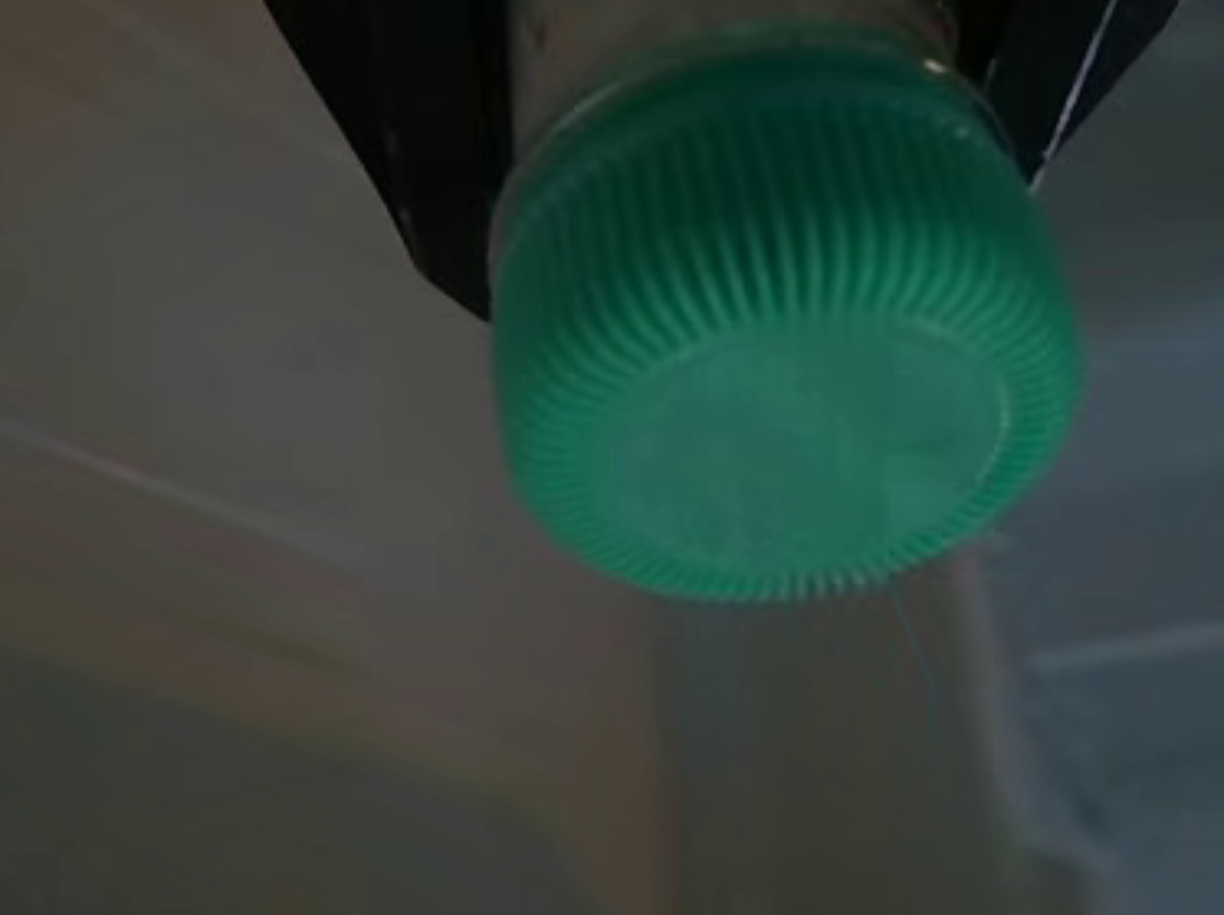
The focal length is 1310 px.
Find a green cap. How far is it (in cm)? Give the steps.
Pixel: (789, 345)
Edges: (499, 397), (1048, 241)
Apparent span = sqrt((1048 - 499)**2 + (397 - 241)**2) = 571 px
Physical span ~ 3.0 cm
Distance = focal length * physical span / apparent span = 1310 * 3.0 / 571 = 6.9 cm
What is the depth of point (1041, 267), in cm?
6.7
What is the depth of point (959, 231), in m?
0.06
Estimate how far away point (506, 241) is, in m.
0.07
